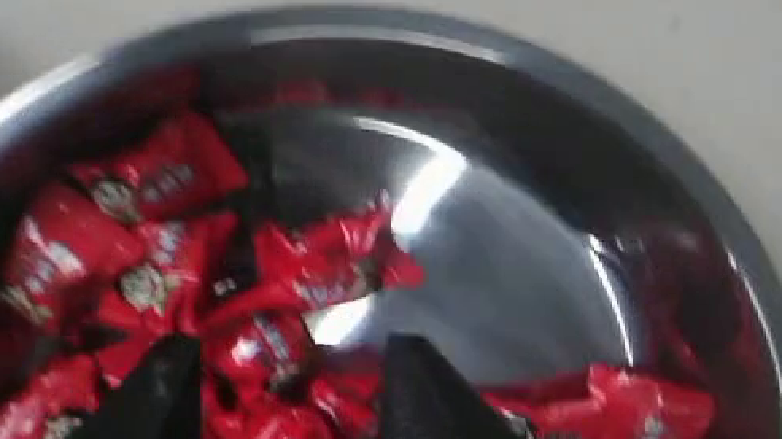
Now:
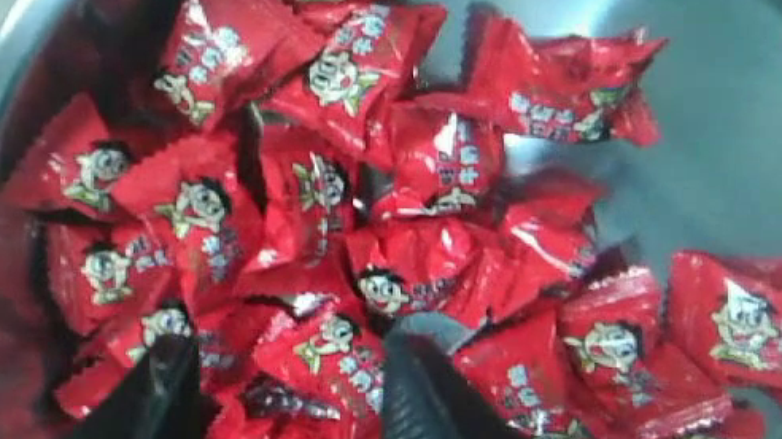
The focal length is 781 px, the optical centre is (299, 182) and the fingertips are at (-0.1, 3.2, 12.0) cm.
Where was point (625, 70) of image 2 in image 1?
[370, 240]
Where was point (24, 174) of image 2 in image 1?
out of view
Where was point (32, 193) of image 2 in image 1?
out of view
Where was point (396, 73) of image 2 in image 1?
[195, 277]
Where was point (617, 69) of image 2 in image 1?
[364, 241]
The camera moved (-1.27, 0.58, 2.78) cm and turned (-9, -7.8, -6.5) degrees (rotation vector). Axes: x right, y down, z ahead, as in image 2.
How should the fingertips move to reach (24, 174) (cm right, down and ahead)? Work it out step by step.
In image 1: out of view, so can't triangulate
Estimated depth ≈ 15.8 cm
Right of the camera = (x − centre x) × depth / focal length = (24 − 299) × 15.8 / 781 = -5.6 cm
Down from the camera = (y − centre y) × depth / focal length = (174 − 182) × 15.8 / 781 = -0.2 cm
From the fingertips = (right, down, depth) − fingertips = (-5.6, -0.2, 15.8) − (-0.1, 3.2, 12.0) = (-5.5, -3.4, 3.8) cm
Would the fingertips close on that exact spot? no
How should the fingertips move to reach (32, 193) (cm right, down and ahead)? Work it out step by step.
In image 1: out of view, so can't triangulate
Estimated depth ≈ 15.9 cm
Right of the camera = (x − centre x) × depth / focal length = (32 − 299) × 15.9 / 781 = -5.4 cm
Down from the camera = (y − centre y) × depth / focal length = (193 − 182) × 15.9 / 781 = 0.2 cm
From the fingertips = (right, down, depth) − fingertips = (-5.4, 0.2, 15.9) − (-0.1, 3.2, 12.0) = (-5.3, -3.0, 3.9) cm
Would the fingertips close on that exact spot? no
